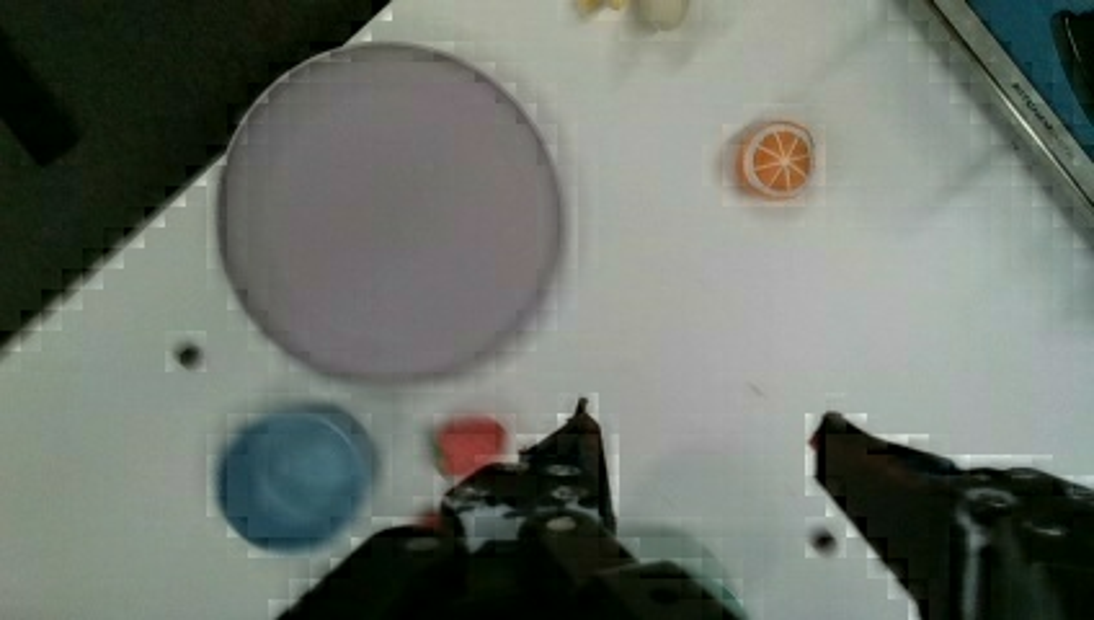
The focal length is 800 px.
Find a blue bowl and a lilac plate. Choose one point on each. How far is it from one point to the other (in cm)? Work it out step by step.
Blue bowl: at (295, 474), depth ≈ 57.8 cm
Lilac plate: at (390, 207), depth ≈ 57.7 cm
Difference across the image ≈ 20.4 cm
Depth difference = 57.8 - 57.7 = 0.1 cm
Distance = √(difference across the image² + depth difference²) = √(20.4² + 0.1²) = 20.4 cm
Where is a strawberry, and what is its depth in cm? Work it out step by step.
Location: (468, 440)
Edges: (437, 458), (502, 426)
Span in the image = √((502 - 437)² + (458 - 426)²) = 72 px
True span ≈ 5.2 cm
Depth = focal length × true span / span in the image = 800 × 5.2 / 72 = 57.8 cm
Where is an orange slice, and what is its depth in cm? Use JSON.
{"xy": [777, 158], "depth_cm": 59.4}
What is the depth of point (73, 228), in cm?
129.1
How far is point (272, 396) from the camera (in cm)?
58.1
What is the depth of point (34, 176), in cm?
127.9
